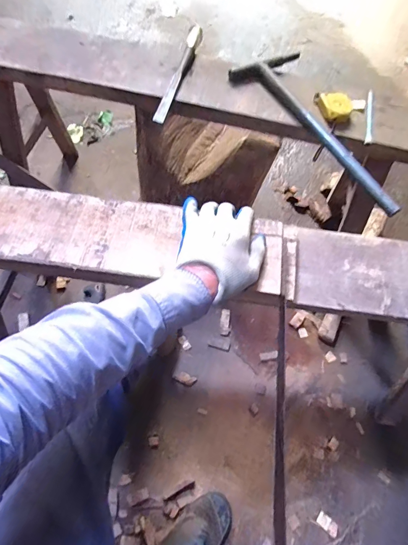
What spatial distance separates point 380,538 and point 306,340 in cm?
46.5

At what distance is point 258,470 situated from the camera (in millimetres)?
791

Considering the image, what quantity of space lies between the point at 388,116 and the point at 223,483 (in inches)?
34.49

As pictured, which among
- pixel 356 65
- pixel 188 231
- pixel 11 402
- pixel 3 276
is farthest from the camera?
pixel 356 65

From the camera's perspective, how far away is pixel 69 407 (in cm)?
30.0

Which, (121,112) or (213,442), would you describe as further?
(121,112)

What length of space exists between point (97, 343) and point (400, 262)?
0.460m

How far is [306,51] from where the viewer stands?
4.822 feet

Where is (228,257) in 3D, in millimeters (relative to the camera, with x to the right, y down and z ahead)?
(30, -19, 413)

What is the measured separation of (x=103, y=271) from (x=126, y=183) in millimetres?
778

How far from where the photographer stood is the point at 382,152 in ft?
2.193

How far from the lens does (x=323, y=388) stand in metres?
0.874

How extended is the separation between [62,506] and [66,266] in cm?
29.6

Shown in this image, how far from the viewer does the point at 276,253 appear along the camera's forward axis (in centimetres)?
46.8

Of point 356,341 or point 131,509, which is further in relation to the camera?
point 356,341

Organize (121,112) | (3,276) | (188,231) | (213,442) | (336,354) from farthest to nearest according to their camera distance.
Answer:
(121,112)
(336,354)
(213,442)
(3,276)
(188,231)

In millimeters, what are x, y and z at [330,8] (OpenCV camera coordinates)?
(664, -1385, 1740)

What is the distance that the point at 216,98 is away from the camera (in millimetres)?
640

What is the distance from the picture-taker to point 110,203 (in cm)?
49.5

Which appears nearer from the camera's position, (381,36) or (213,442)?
(213,442)

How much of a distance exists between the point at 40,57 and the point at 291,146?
885 mm

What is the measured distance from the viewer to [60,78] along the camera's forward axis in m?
0.654

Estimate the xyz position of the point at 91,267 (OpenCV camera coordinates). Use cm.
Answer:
(-15.2, -0.7, 44.6)
